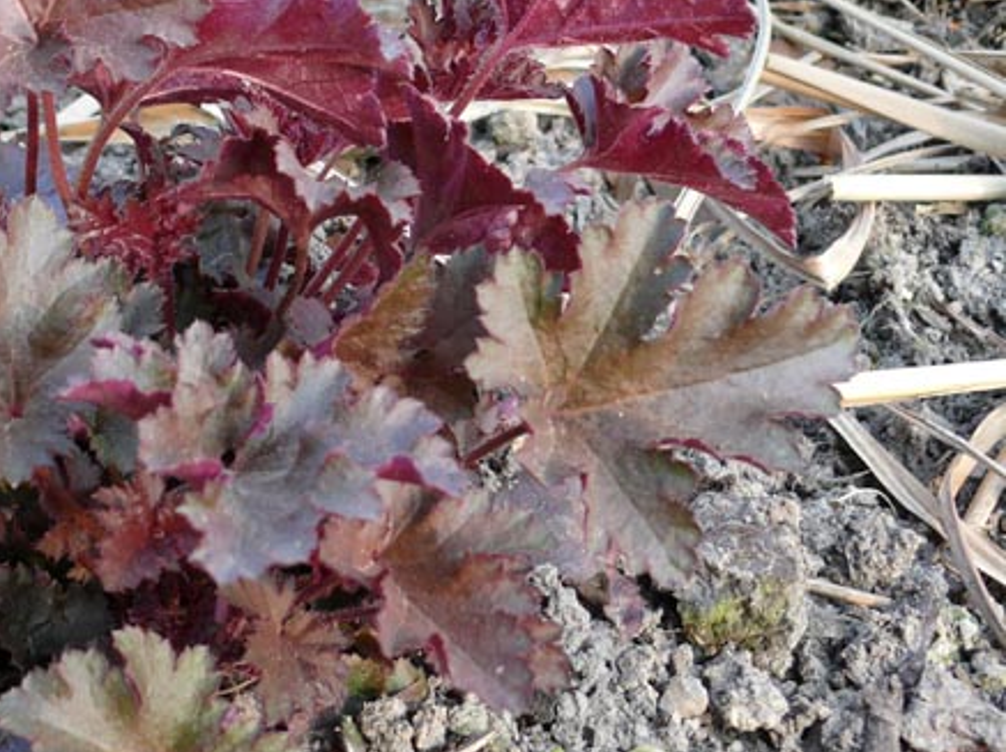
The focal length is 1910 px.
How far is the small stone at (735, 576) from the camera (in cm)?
53.5
